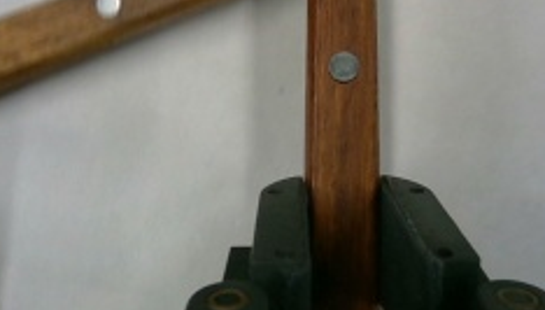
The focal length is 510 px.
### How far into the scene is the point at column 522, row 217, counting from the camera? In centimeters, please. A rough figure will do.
I'd estimate 12 centimeters.

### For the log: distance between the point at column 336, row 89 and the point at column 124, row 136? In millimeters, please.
That's roughly 66 millimeters.

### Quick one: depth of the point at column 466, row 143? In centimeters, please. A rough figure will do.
I'd say 12 centimeters.

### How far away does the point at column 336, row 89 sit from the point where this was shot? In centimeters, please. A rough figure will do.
About 9 centimeters from the camera.

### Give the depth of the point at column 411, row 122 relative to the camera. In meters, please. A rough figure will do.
Depth: 0.13 meters.

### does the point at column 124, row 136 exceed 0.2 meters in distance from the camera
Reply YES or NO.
NO

